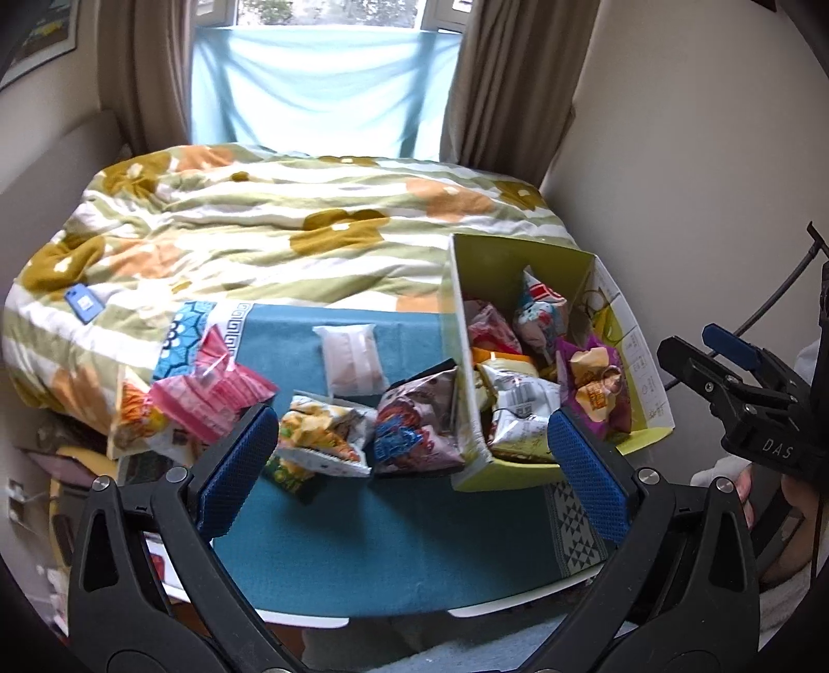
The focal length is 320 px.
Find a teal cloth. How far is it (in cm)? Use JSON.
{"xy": [395, 544], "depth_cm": 27.3}
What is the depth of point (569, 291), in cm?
48.2
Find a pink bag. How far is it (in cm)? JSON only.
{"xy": [213, 389], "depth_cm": 28.5}
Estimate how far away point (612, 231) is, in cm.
97.6
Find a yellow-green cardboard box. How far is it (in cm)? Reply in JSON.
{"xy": [462, 332], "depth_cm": 31.7}
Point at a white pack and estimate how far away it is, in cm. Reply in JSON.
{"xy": [353, 358], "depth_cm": 38.8}
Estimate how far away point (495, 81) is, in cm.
102.7
